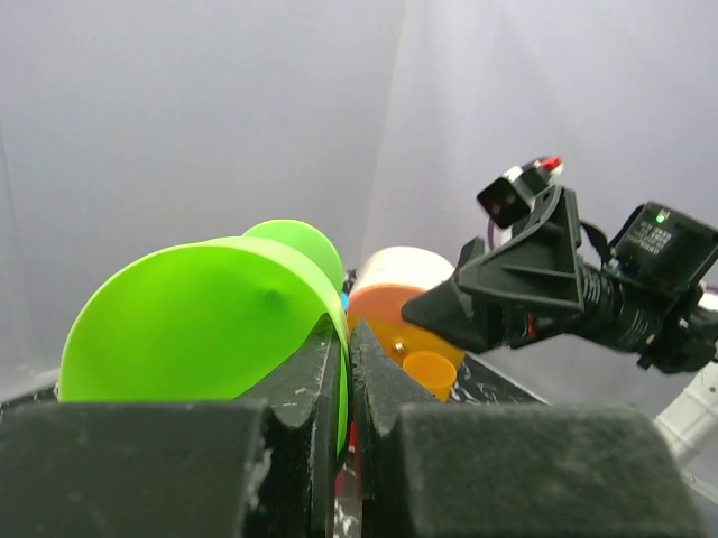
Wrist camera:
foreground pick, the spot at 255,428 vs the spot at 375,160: spot at 255,428
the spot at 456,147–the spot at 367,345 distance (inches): 35.7
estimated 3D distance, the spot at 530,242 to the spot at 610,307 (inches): 3.8
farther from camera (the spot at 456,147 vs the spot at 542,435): spot at 456,147
